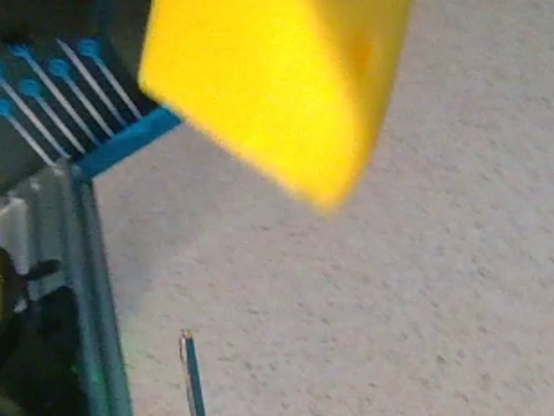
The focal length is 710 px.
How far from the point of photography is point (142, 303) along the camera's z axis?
54.1 centimetres

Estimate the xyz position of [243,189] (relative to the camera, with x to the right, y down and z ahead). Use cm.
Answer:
(-2.8, -1.4, 58.4)

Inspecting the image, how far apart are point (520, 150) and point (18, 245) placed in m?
0.47

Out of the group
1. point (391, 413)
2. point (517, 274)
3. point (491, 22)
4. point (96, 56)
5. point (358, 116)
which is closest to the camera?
point (358, 116)

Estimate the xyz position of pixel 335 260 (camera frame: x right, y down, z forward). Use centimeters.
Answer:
(3.9, 3.6, 48.6)

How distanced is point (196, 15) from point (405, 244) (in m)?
0.37

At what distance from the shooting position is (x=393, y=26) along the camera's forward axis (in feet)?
0.32

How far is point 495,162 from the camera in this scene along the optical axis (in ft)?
1.59

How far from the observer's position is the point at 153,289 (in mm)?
548

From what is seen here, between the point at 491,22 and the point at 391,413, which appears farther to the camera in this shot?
the point at 491,22

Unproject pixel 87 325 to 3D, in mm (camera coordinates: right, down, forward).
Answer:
(-152, 93, 548)

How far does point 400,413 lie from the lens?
1.265 ft

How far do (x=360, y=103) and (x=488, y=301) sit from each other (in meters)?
0.34

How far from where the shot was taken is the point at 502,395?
1.211 ft

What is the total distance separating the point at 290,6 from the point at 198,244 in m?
0.47

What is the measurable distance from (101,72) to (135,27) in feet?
2.05

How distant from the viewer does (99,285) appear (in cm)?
57.8

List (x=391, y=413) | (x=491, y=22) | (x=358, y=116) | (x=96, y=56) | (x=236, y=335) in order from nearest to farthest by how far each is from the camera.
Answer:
(x=358, y=116), (x=391, y=413), (x=236, y=335), (x=491, y=22), (x=96, y=56)

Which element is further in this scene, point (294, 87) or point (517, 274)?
point (517, 274)

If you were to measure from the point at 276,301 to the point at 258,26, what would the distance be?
390 mm

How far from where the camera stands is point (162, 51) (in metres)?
0.13

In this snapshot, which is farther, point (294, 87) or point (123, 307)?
point (123, 307)

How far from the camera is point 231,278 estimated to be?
518 mm
